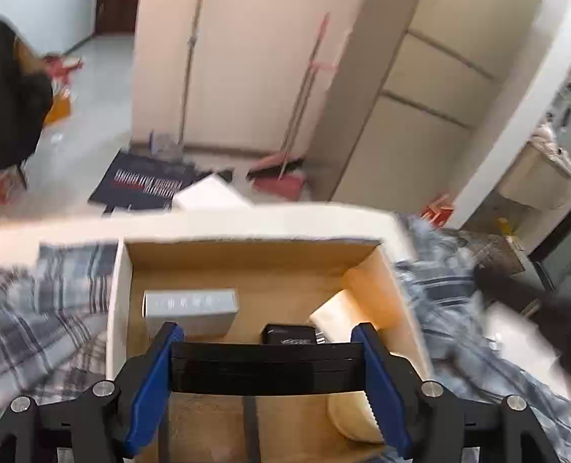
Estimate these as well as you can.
Q1. How much depth separates point (x=195, y=217) from point (x=289, y=53)? Use feet. Roughly is fine.
A1. 3

Q2. How much depth separates point (x=385, y=75) from point (x=319, y=151)? Use feet. Roughly is fine.
A2. 2

Q3. How much depth separates point (x=293, y=7) from point (x=106, y=85)? Use feet. Roughly is fine.
A3. 3

Q4. Could you estimate how far point (x=502, y=154) is from the camera? Use feet. Roughly is fine.
A4. 4

Q5. Between point (x=289, y=53) and point (x=195, y=217), how far is it? Use feet. Roughly is fine.
A5. 4

